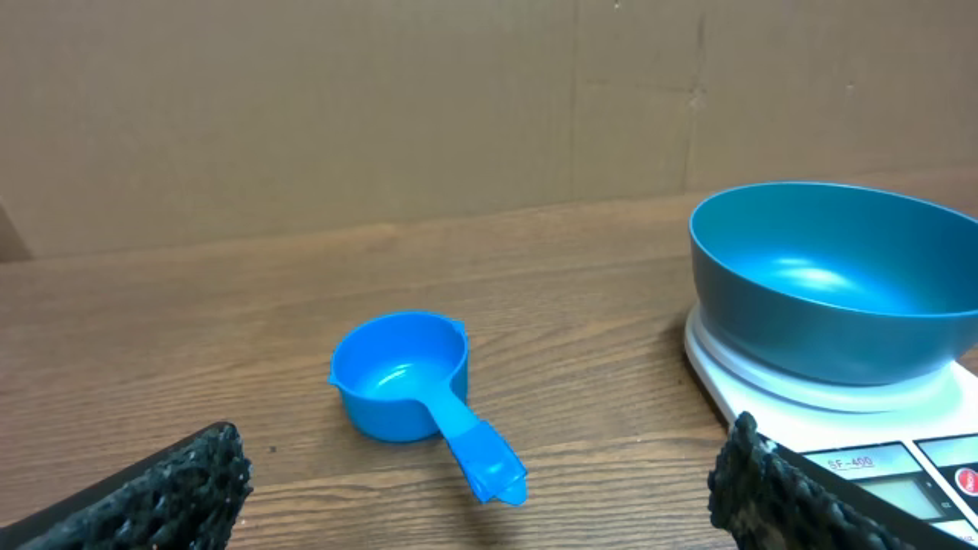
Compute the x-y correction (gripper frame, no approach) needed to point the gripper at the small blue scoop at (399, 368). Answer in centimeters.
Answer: 6.5 centimeters to the left; 14.4 centimeters down
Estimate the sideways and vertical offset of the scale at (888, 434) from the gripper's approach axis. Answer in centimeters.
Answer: 21.5 centimeters to the right; 12.1 centimeters down
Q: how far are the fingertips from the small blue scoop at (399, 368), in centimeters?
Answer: Approx. 27.0 centimeters
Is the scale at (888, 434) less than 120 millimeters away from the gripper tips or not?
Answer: No
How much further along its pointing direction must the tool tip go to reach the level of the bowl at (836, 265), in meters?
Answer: Approx. 0.255 meters
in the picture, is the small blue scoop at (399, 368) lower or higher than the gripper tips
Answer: Higher
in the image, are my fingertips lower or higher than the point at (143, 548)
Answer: Higher
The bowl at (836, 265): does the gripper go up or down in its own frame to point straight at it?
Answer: Down
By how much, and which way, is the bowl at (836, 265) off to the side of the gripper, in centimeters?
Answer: 25.1 centimeters to the right
